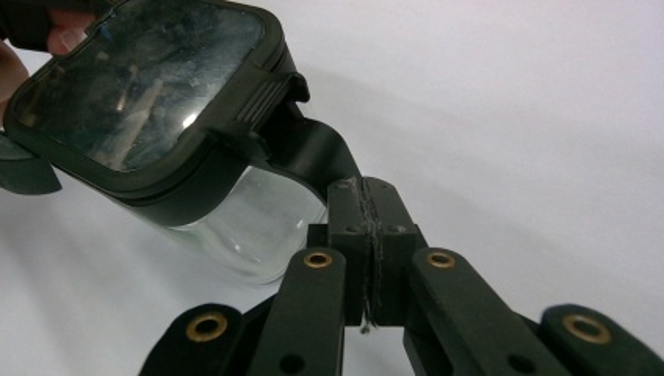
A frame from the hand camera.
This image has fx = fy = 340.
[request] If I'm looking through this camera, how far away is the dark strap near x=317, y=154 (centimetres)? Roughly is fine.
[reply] The depth is 9 cm.
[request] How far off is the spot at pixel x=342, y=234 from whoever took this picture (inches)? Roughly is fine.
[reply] The depth is 3 in.
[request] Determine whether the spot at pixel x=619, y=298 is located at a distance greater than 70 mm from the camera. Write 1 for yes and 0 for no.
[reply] 1
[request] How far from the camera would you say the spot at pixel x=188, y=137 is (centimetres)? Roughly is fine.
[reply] 10 cm from the camera.
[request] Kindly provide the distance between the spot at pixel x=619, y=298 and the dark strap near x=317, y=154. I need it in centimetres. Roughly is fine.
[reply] It's about 12 cm.
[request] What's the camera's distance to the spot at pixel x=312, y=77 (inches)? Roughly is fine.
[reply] Roughly 9 in.
